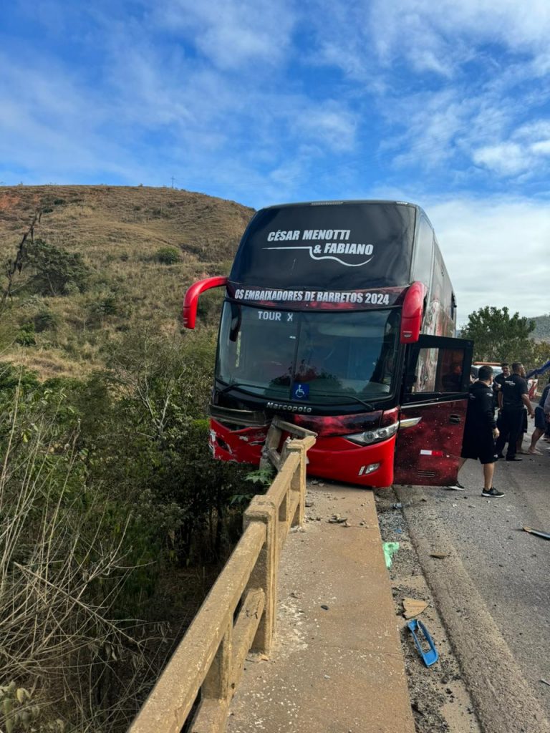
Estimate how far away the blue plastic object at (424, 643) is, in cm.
386.3
